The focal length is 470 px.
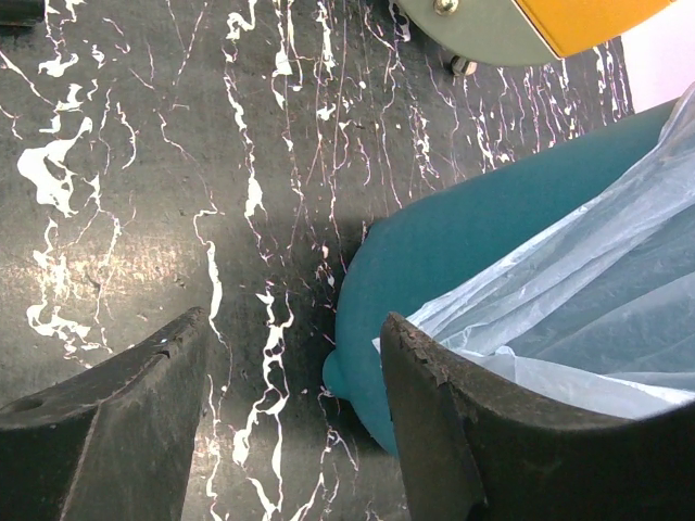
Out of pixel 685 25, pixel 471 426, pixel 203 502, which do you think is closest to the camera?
pixel 471 426

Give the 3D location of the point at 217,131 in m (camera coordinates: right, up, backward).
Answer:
(-0.086, 0.086, -0.305)

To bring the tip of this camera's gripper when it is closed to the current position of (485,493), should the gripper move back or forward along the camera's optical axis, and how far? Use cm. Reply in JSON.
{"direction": "back", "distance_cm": 8.0}

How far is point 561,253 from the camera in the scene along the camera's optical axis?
0.571 ft

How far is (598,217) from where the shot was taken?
169 mm

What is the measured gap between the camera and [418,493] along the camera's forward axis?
105 mm

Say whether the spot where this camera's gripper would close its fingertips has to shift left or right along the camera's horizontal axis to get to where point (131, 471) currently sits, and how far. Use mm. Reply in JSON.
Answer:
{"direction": "left", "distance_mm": 20}

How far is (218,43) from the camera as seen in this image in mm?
316

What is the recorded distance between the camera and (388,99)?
1.377 feet

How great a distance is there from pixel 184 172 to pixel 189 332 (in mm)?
193

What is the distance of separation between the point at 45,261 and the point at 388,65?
327 mm

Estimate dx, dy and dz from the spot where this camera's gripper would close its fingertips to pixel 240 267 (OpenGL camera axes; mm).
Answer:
(-53, 15, -154)

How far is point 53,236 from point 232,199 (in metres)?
0.111

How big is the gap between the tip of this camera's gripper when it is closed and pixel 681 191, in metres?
0.133

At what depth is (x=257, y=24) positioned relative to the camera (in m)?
0.339

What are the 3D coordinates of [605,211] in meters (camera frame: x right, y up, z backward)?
(0.087, 0.017, -0.168)

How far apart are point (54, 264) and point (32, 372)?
2.21 inches

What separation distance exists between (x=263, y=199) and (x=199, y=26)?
4.85 inches

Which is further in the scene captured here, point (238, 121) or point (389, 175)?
point (389, 175)

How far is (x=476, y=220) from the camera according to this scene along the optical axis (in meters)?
0.244

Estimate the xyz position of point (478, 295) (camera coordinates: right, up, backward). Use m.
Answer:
(0.050, -0.014, -0.186)

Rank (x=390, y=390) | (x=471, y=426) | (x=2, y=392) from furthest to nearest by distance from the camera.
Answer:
(x=2, y=392)
(x=390, y=390)
(x=471, y=426)

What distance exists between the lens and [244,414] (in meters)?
0.290

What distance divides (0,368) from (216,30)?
24.8 centimetres

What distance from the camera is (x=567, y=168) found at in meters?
0.220

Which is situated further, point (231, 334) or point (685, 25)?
point (685, 25)

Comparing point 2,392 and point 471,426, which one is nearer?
point 471,426
